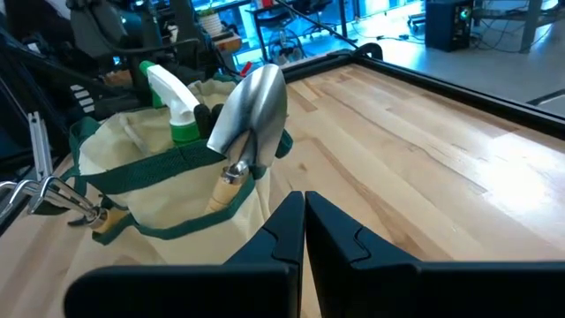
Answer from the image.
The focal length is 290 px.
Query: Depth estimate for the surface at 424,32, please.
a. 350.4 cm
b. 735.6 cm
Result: a
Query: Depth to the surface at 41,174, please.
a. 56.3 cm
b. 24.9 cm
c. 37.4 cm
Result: a
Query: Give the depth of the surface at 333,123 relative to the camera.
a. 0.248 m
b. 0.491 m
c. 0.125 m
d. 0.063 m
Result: b
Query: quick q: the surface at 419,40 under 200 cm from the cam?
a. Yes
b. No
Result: b
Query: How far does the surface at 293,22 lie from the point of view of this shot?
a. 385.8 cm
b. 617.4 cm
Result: a
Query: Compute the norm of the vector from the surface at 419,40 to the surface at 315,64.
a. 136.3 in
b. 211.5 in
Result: a
